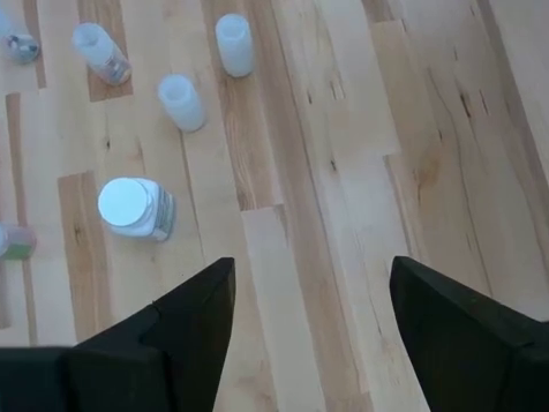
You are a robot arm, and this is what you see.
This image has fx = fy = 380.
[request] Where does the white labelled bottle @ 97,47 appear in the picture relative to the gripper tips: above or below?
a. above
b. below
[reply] a. above
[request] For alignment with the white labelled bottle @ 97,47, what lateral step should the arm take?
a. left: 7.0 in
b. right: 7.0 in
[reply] a. left: 7.0 in
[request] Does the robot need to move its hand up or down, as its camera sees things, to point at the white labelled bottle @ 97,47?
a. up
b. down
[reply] a. up
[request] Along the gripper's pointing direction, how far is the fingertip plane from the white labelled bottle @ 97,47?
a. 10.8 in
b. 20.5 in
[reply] a. 10.8 in
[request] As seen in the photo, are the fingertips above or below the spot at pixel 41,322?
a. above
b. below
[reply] a. above
